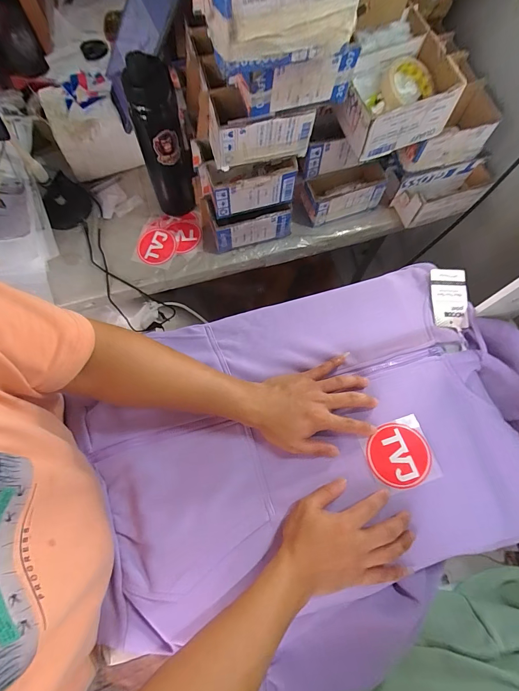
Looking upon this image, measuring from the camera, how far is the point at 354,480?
44.1 centimetres

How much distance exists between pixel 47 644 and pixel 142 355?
247 millimetres

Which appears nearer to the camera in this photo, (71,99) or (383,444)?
(383,444)

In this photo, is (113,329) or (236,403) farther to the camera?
(236,403)

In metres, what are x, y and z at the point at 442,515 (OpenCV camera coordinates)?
(0.237, 0.223, 0.420)

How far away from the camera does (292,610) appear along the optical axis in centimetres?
33.7

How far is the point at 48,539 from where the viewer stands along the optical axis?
0.27 metres

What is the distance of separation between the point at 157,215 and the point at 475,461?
75.4 cm

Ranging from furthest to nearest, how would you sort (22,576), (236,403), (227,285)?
(227,285), (236,403), (22,576)

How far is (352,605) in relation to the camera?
0.42m

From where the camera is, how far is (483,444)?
0.46m

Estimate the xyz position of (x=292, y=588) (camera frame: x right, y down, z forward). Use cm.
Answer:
(3.6, 26.8, 34.4)

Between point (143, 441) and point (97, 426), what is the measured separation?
0.07 m

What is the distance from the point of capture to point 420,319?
20.67 inches

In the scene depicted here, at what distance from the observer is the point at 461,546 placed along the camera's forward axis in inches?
16.32

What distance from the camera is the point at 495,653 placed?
1.318 ft

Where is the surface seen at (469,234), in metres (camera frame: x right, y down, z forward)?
(0.452, -0.236, 0.735)

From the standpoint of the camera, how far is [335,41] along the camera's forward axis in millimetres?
411

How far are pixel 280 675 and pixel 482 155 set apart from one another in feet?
3.19

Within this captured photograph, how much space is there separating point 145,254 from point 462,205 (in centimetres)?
68.7

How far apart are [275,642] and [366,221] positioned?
75.5cm

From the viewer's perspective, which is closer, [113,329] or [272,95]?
[113,329]

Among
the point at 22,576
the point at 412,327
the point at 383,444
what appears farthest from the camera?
the point at 412,327
